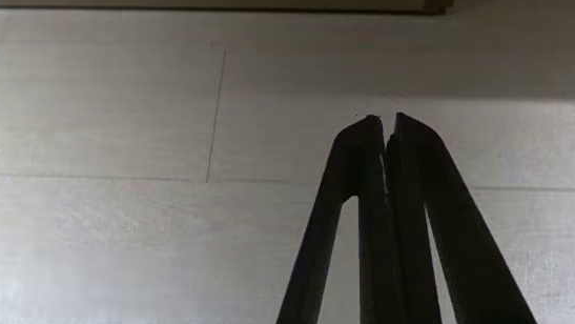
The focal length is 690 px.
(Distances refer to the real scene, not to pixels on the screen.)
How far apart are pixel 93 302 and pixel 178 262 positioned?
0.101 meters

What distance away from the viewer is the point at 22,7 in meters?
0.954

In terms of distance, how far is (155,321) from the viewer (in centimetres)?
74.8

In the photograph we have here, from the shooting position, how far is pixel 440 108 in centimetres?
82.8

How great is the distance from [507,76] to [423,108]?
12.9 cm

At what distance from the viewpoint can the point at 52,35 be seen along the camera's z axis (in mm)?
932

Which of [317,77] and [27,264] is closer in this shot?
[27,264]

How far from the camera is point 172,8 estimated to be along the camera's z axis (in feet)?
3.037

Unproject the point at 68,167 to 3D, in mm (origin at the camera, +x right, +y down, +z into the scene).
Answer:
(-261, 6, 842)

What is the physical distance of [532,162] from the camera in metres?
0.789

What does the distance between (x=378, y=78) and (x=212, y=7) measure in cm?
24.3

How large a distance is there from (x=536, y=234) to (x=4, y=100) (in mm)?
672

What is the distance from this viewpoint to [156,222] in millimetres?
800

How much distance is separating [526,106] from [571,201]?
0.428 ft

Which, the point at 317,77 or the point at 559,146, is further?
the point at 317,77

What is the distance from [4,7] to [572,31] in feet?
2.486

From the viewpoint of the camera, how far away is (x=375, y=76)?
0.859 meters

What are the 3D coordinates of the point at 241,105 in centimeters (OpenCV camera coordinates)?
(-5.5, -7.1, 85.9)

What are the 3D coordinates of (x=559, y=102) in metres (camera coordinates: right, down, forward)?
(0.333, -0.073, 0.818)

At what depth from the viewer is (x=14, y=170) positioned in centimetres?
84.7
